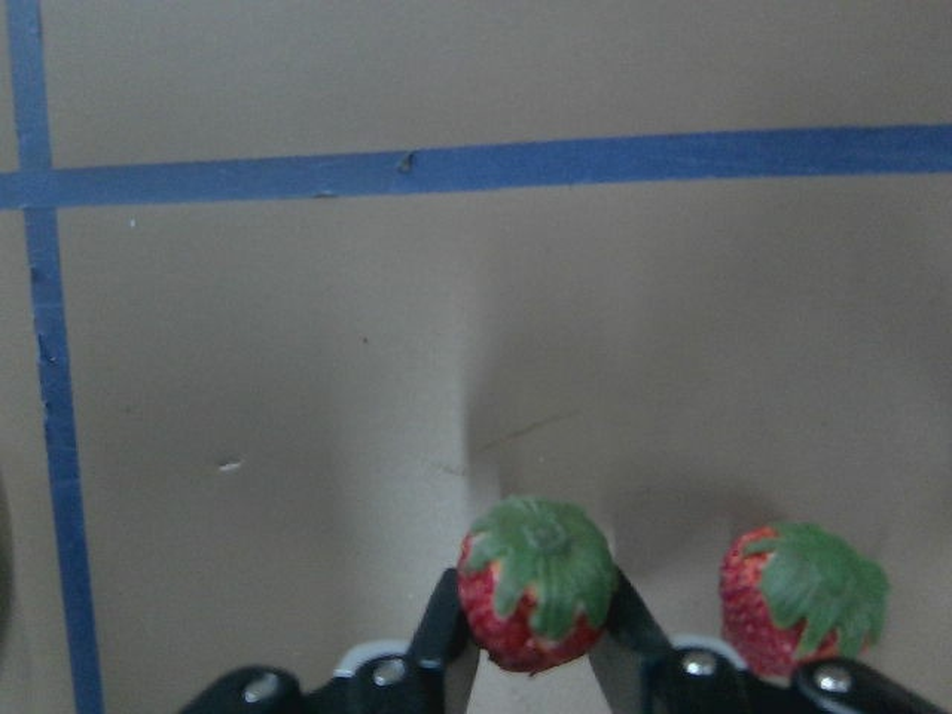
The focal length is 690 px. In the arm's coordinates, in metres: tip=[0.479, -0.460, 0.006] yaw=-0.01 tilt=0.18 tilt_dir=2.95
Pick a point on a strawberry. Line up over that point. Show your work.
Strawberry: pixel (534, 588)
Going straight down, the gripper lands at: (530, 607)
Error right in the picture ~ 0.005 m
Error up in the picture ~ 0.018 m
Picture right, in the arm's axes = (cos(yaw), sin(yaw)) = (cos(-0.01), sin(-0.01)) = (1.000, -0.010)
Picture up, in the arm's axes = (-sin(yaw), cos(yaw)) = (0.010, 1.000)
Move = error right * picture right + error up * picture up = 0.005 * (1.000, -0.010) + 0.018 * (0.010, 1.000) = (0.005, 0.018) m
New position = tip + move = (0.479, -0.460) + (0.005, 0.018) = (0.484, -0.442) m
Distance to move = sqrt(0.005**2 + 0.018**2) = 0.019 m
Lined up before the move (within 0.02 m)? 0.019 < 0.02, so yes
